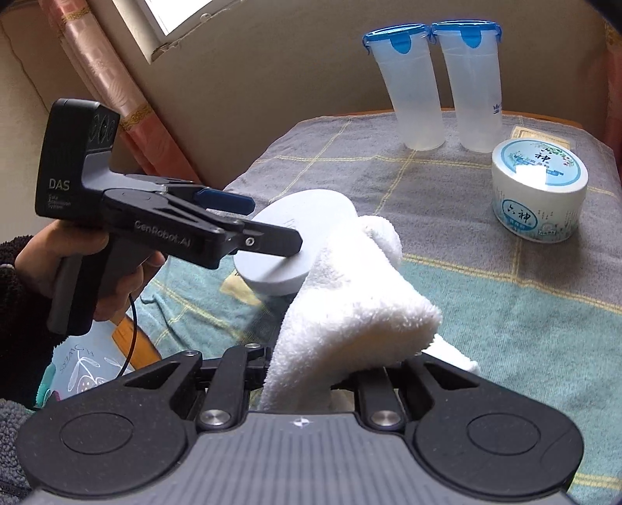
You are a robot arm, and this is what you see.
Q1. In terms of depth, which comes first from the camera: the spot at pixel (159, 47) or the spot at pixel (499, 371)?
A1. the spot at pixel (499, 371)

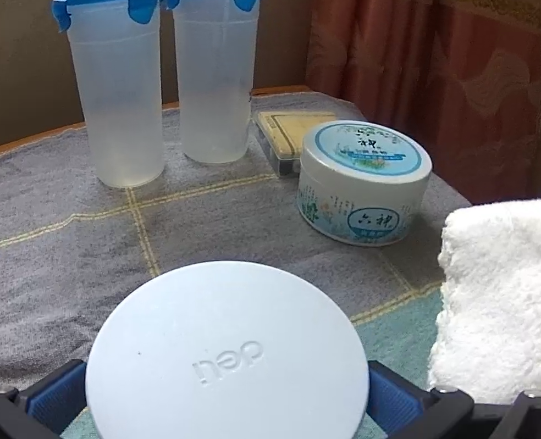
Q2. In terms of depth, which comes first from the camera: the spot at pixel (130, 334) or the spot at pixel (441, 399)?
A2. the spot at pixel (441, 399)

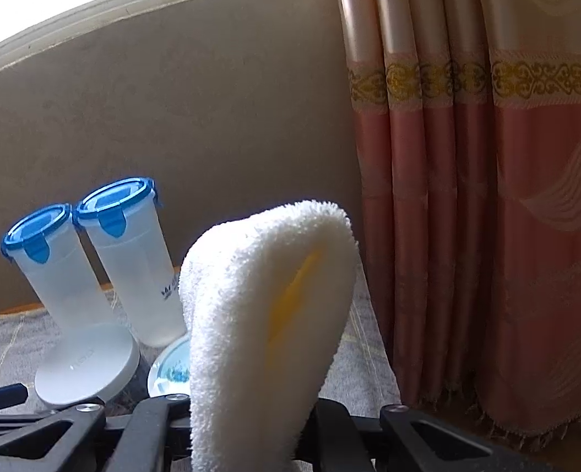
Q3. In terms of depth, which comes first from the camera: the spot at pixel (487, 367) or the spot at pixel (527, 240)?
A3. the spot at pixel (527, 240)

